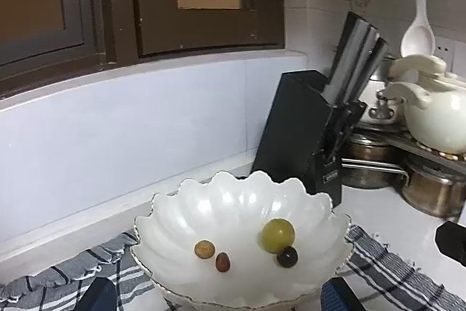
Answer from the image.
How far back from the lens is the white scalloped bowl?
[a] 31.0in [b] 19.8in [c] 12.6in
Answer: [b]
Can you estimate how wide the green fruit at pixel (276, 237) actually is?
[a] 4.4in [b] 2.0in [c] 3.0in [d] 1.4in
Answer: [b]
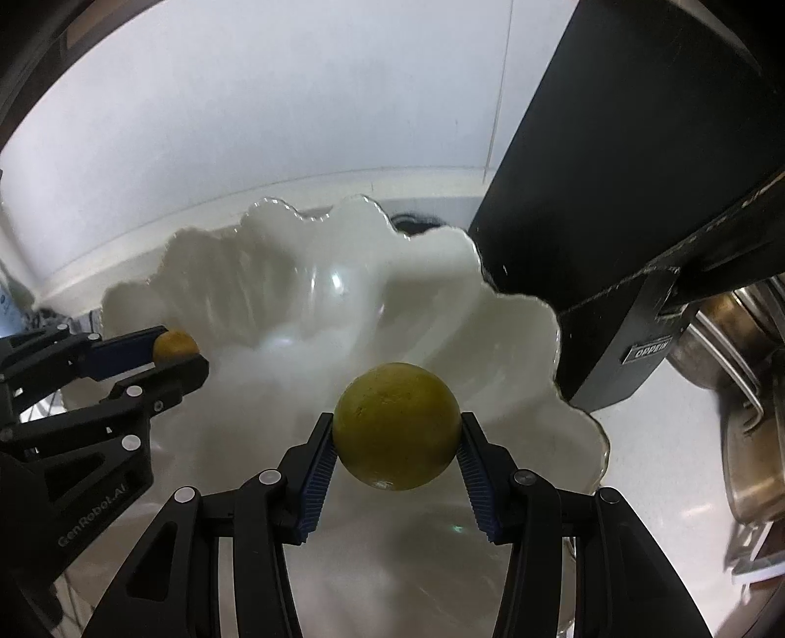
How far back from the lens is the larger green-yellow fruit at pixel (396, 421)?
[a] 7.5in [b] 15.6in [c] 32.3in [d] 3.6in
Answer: [d]
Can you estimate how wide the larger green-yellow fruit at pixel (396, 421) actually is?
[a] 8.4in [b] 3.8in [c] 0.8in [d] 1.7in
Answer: [d]
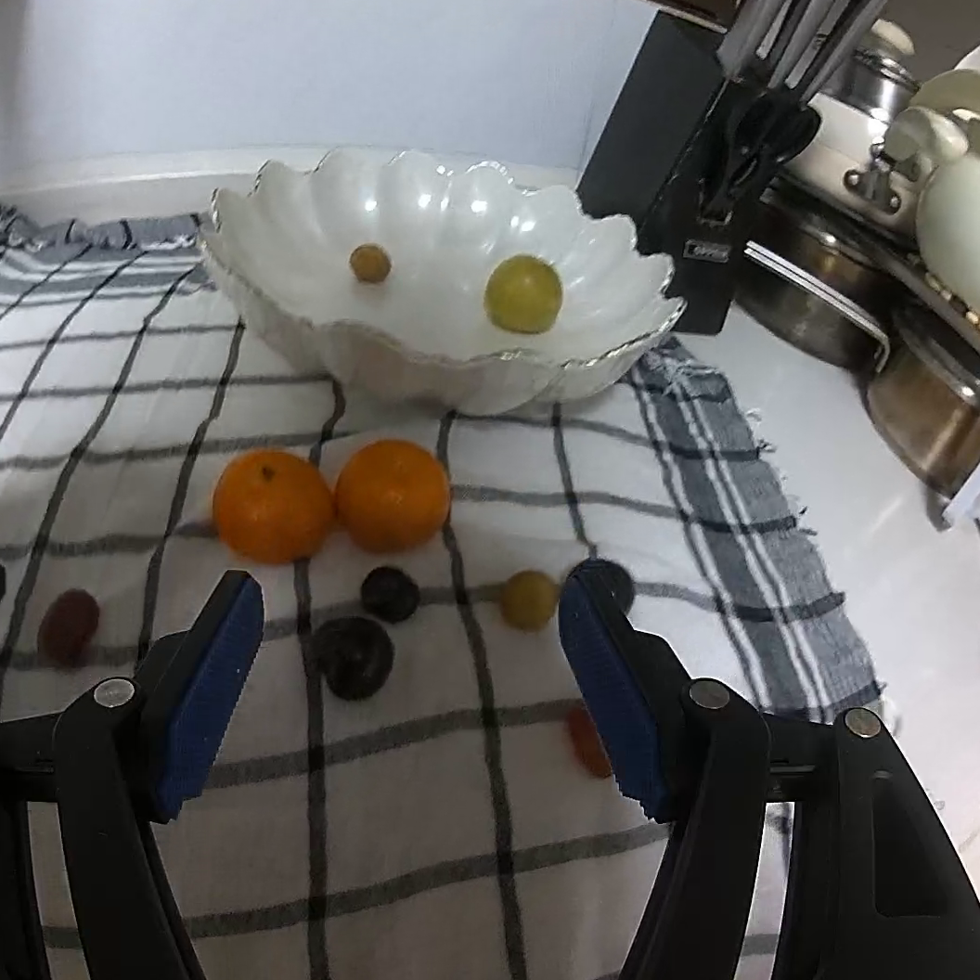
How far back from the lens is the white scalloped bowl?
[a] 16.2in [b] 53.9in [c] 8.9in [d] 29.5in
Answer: [c]
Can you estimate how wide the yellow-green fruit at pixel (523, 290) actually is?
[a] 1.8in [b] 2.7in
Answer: [a]
